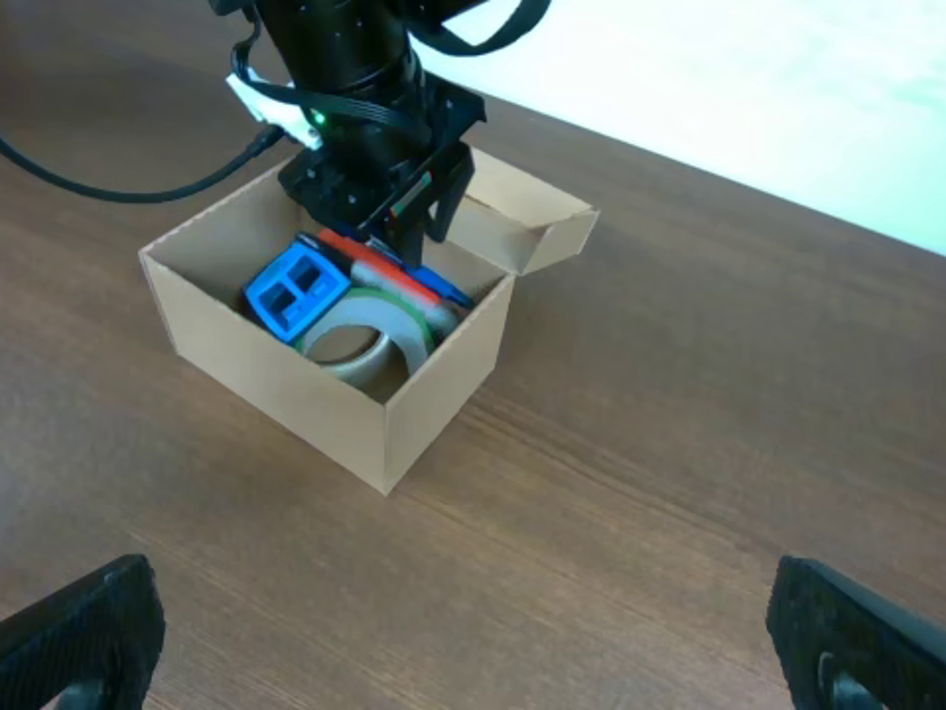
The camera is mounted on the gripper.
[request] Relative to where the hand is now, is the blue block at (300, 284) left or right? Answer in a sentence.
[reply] Relative to the gripper, the blue block at (300, 284) is on the left.
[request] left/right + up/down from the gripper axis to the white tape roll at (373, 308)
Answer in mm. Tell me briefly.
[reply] Shift 67 mm left and 79 mm down.
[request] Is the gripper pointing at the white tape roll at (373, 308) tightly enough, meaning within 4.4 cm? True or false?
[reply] False.
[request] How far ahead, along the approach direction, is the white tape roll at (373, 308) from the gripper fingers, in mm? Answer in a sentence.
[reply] Moving straight along its axis, the tool tip reaches the level of the white tape roll at (373, 308) after 328 mm.
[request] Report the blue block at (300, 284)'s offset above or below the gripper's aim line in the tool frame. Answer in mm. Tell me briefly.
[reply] Move the gripper 58 mm down.
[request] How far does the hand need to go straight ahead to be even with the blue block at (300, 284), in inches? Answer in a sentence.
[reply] In the pointing direction, the distance still to close between the jaws and the blue block at (300, 284) is 12.3 in.
